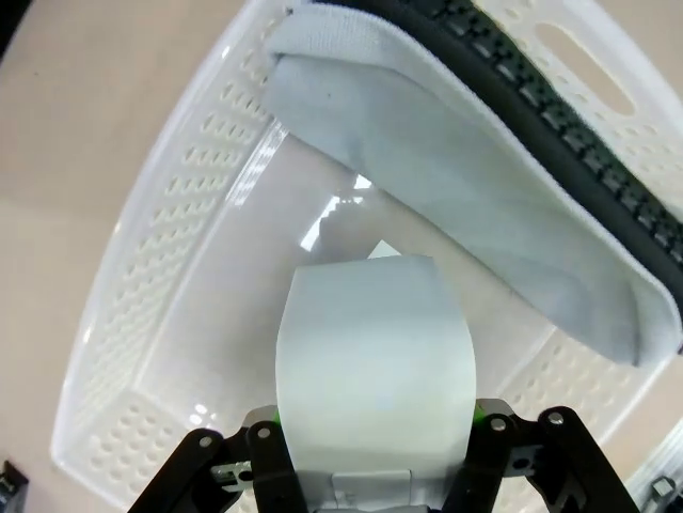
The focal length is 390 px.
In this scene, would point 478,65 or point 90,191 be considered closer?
point 478,65

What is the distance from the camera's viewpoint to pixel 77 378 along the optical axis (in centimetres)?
12.5

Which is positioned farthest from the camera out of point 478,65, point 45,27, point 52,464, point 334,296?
point 52,464

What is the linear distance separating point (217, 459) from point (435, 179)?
0.116 meters

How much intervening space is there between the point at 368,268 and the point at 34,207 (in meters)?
0.207

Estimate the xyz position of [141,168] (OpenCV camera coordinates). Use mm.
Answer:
(-103, -48, 177)

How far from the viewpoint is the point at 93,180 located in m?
0.177

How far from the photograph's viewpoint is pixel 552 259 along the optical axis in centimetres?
13.0

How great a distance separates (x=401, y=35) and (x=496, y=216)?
0.247 feet

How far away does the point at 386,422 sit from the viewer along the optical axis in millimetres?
85

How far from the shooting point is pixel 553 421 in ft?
0.307

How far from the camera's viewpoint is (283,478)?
8.0 cm

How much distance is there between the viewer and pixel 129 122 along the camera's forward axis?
171 mm

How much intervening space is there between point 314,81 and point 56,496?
395mm

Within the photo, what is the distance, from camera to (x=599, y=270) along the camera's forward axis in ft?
0.377

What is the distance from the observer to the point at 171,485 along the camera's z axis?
3.12 inches

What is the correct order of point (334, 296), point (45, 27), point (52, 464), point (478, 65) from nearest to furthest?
point (478, 65) → point (334, 296) → point (45, 27) → point (52, 464)

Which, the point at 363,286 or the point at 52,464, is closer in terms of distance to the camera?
the point at 363,286

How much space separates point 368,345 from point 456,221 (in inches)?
3.35

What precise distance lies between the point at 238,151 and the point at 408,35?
0.099 metres

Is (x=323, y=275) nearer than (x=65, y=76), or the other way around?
(x=323, y=275)

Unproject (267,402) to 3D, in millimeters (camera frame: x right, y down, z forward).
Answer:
(-42, 79, 206)

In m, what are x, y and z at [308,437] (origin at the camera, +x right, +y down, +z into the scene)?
(-0.008, 0.042, 0.086)
